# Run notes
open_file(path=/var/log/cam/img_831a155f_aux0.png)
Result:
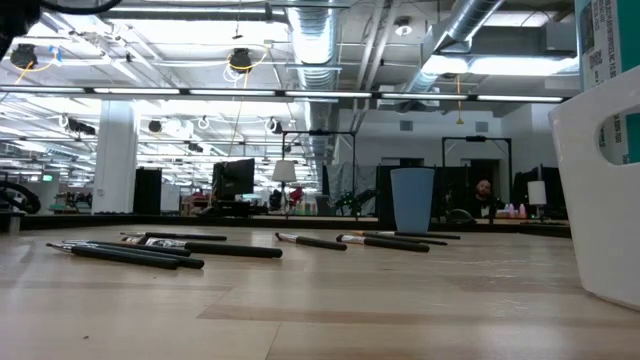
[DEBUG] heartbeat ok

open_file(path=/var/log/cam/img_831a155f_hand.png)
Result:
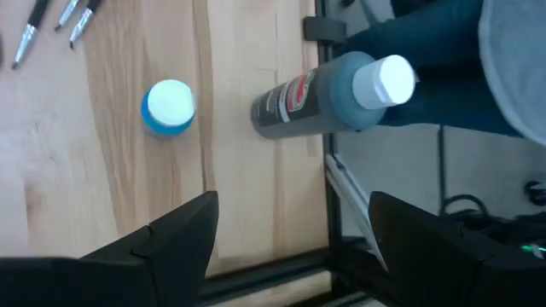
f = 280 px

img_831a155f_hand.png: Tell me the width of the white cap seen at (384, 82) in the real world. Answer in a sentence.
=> The white cap seen at (384, 82) measures 34 mm across.
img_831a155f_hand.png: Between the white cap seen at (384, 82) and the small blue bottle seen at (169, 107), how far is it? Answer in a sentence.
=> In the real scene, the small blue bottle seen at (169, 107) and the white cap seen at (384, 82) are separated by 120 mm, point to point.
